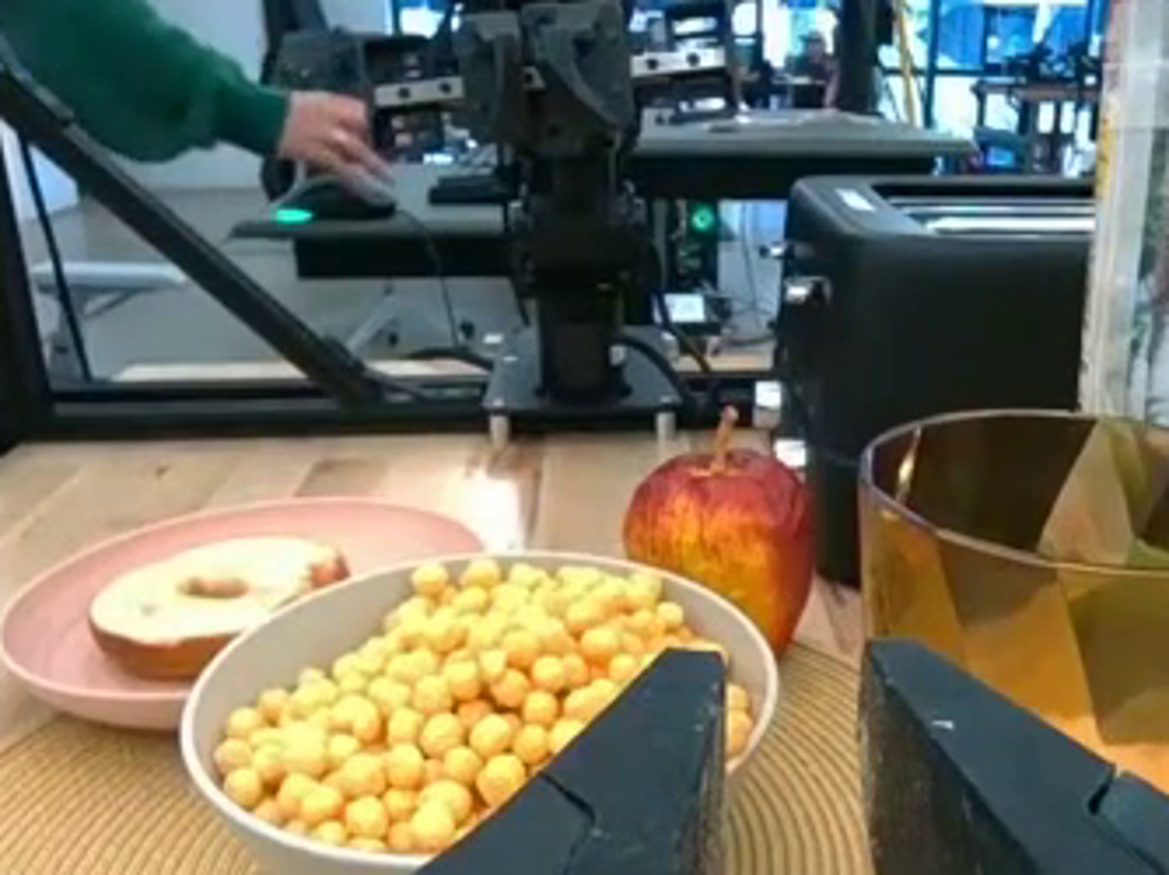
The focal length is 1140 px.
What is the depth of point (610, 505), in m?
0.631
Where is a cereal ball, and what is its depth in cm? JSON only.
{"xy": [365, 813], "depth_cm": 27.8}
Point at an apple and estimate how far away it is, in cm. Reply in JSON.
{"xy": [722, 509], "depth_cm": 44.1}
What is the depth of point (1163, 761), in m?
0.209
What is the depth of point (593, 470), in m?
0.685
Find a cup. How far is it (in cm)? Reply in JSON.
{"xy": [1027, 568], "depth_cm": 19.7}
